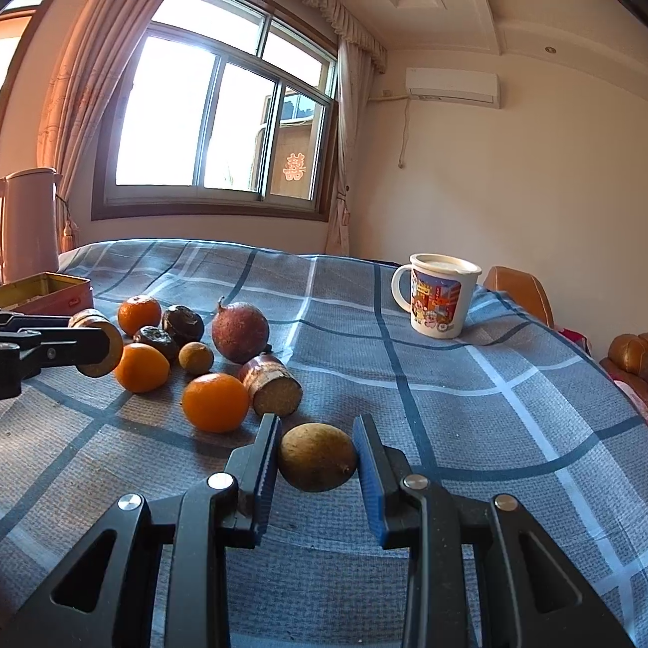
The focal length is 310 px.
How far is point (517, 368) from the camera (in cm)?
25.2
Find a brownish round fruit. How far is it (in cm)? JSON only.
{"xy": [317, 457], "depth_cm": 9.7}
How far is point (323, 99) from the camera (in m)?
1.829
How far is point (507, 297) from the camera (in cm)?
41.7
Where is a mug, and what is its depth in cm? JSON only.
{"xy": [442, 282], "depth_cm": 34.0}
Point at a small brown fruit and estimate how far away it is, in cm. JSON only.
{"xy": [196, 358], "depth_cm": 21.8}
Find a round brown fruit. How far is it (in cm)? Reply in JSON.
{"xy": [151, 336], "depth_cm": 22.2}
